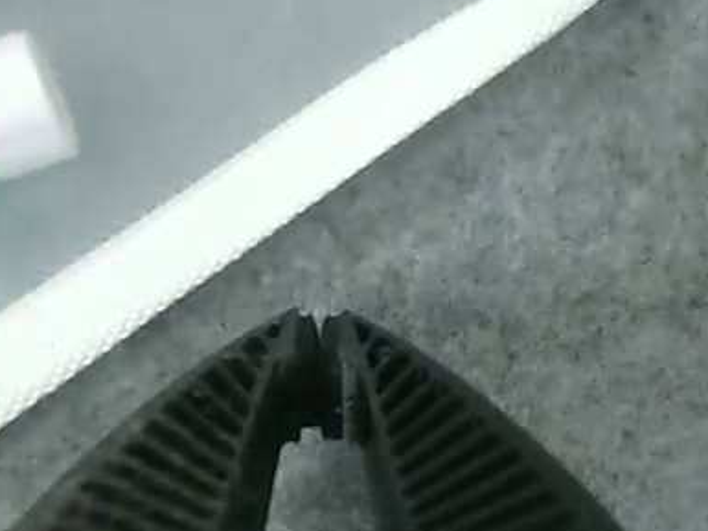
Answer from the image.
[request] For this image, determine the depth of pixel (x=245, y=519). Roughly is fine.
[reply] Its depth is about 4 in.
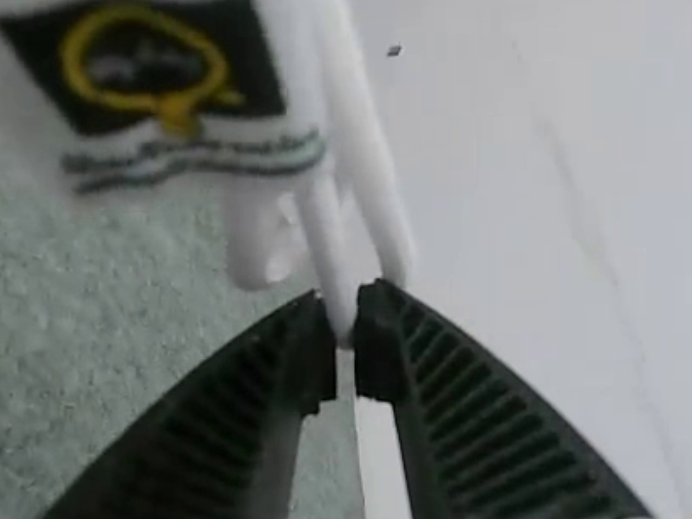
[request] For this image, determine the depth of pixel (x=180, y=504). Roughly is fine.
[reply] Its depth is about 4 in.
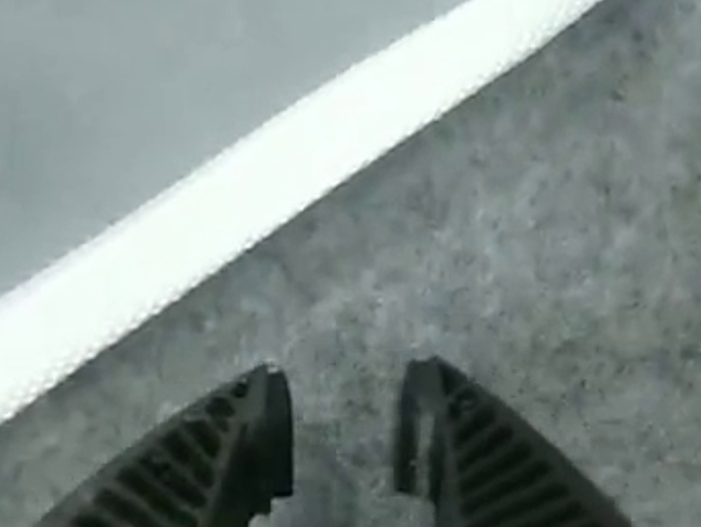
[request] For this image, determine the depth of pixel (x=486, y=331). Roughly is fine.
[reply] Its depth is about 6 in.
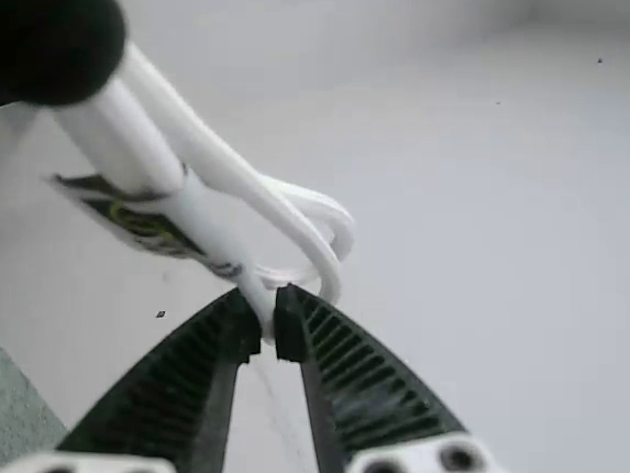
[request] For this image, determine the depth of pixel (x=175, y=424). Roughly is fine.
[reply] Its depth is about 3 in.
